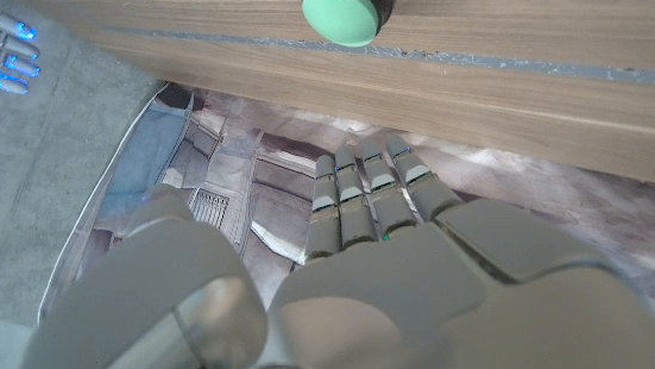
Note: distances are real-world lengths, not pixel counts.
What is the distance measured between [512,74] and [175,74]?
815 millimetres

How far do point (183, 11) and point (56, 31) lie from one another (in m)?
0.54

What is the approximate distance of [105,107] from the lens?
0.78 m

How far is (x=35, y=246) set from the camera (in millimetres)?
722

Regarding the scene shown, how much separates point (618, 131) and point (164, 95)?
103.4cm

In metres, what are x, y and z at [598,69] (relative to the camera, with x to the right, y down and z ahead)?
(0.245, -0.095, 0.230)

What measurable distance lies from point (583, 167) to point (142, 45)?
0.91 m

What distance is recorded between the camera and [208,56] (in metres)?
0.54

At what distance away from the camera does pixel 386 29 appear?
0.912 feet

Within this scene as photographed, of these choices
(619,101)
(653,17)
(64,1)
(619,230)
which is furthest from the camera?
(64,1)

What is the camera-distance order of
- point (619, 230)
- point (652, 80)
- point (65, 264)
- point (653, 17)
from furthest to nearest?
point (65, 264)
point (619, 230)
point (652, 80)
point (653, 17)

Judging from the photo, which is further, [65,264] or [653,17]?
[65,264]

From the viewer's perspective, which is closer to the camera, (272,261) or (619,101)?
(619,101)

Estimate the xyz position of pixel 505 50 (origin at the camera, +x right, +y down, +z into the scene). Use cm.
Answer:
(17.2, -11.8, 24.9)

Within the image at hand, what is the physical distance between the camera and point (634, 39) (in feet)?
0.63

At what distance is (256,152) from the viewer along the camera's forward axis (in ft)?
2.15

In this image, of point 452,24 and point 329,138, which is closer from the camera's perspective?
point 452,24

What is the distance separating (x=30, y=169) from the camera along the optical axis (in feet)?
2.25

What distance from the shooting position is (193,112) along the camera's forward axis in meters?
0.81

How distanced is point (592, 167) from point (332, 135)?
0.47m

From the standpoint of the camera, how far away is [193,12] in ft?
1.29

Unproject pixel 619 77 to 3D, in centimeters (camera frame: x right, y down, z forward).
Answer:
(26.6, -8.9, 23.1)

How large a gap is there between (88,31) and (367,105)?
2.251 ft
